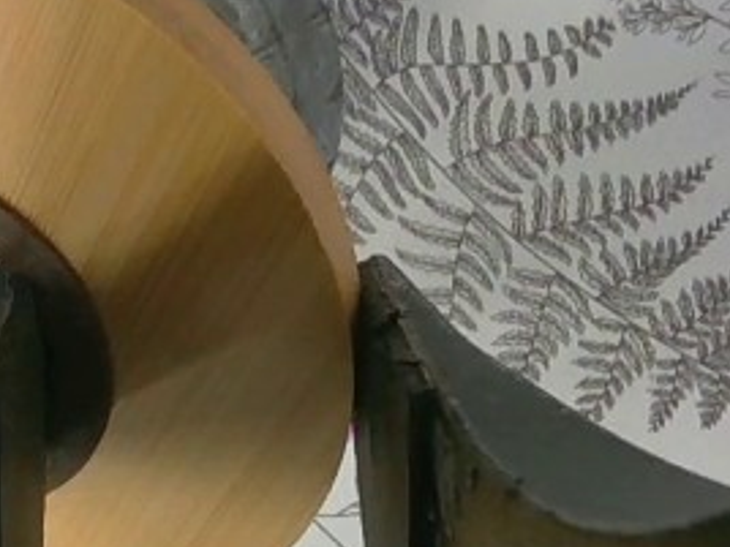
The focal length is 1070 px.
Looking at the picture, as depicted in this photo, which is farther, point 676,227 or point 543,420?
point 676,227

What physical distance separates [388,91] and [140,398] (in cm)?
13.2

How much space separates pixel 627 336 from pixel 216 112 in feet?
0.581

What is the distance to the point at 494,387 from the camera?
3.94 inches

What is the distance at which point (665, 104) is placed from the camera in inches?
9.62

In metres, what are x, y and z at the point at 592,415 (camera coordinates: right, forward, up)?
(0.054, 0.273, -0.034)

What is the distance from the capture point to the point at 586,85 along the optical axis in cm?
24.3

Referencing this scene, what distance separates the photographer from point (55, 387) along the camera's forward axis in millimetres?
116

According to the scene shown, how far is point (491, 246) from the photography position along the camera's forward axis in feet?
0.846

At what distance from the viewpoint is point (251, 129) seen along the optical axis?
109 millimetres

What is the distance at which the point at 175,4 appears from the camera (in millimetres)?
110

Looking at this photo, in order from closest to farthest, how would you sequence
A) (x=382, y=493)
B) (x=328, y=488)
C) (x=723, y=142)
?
(x=382, y=493) → (x=328, y=488) → (x=723, y=142)

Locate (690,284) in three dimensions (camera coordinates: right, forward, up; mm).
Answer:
(74, 260, -2)

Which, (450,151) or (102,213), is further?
(450,151)

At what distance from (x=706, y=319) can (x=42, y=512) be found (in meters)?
0.190

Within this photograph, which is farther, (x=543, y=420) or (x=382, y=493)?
(x=382, y=493)

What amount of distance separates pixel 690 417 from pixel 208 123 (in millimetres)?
194

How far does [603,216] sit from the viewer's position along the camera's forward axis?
0.834 ft

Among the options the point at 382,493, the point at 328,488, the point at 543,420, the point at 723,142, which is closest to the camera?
the point at 543,420

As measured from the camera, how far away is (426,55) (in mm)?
242

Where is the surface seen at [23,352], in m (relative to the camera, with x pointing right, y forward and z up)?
(-0.034, 0.104, -0.008)

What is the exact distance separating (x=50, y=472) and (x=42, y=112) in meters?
0.038

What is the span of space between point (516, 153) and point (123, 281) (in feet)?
0.478
